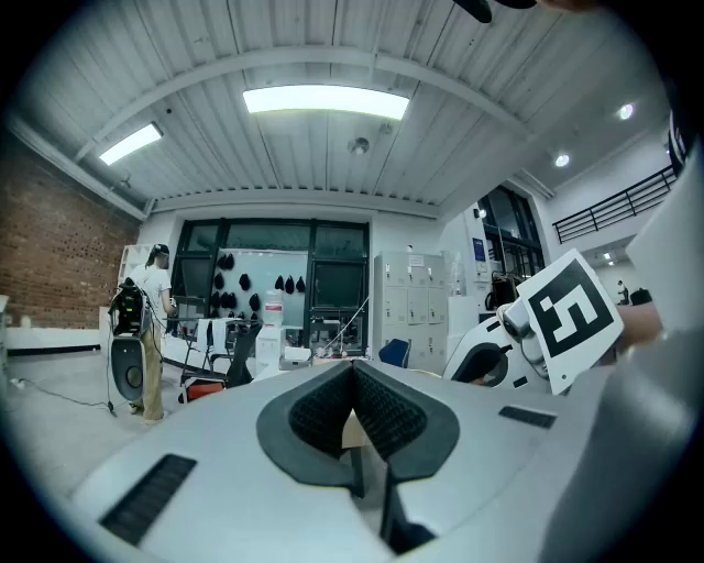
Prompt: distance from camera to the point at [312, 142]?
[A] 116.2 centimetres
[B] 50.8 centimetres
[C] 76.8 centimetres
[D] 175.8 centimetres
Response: D

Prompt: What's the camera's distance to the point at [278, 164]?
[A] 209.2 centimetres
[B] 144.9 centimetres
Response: A

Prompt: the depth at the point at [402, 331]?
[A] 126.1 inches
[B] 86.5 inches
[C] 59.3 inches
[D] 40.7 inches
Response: B

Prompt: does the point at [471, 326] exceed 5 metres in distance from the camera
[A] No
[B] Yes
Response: A

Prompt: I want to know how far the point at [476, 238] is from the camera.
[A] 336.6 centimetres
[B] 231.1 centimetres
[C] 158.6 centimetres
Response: A

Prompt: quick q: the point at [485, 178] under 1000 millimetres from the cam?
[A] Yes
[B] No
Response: B

